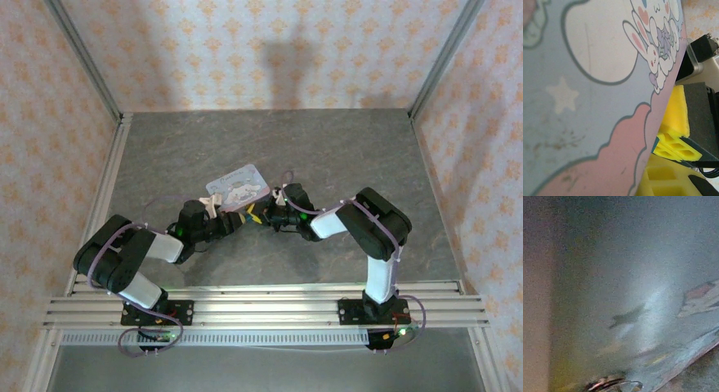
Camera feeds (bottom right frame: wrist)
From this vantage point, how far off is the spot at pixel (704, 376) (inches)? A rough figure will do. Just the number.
5
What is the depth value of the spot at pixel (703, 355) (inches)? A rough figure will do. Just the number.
5
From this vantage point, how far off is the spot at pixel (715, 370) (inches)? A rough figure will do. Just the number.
4
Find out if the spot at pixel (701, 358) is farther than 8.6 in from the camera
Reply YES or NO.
NO
